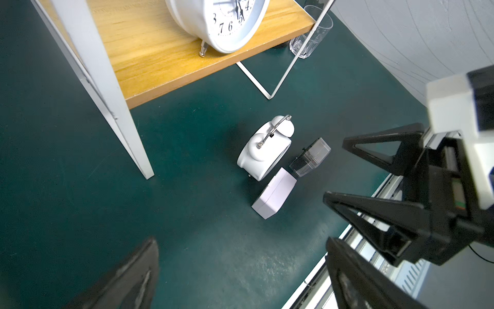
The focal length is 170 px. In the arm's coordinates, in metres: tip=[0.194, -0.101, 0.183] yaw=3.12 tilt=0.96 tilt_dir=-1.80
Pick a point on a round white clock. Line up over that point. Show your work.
Round white clock: pixel (223, 22)
Where the gripper would land: (210, 244)
Offset right in the picture ≈ -0.022 m, after correcting for the viewing angle (in raw pixels, the point is right of the landing spot)
Offset up in the picture ≈ 0.158 m
Picture right, in the arm's axes = (cos(yaw), sin(yaw)) = (cos(3.12), sin(3.12)) = (-1.000, 0.022)
Picture up, in the arm's axes = (-sin(yaw), cos(yaw)) = (-0.022, -1.000)
Move = offset right · picture right + offset up · picture up = -0.022 · (-1.000, 0.022) + 0.158 · (-0.022, -1.000) = (0.019, -0.158) m
New position = tip + move = (0.194, -0.101) + (0.019, -0.158) = (0.213, -0.259) m
Distance to move = √(0.019² + (-0.158)²) = 0.159 m
Already lined up (within 0.02 m)? 0.159 ≥ 0.02, so no
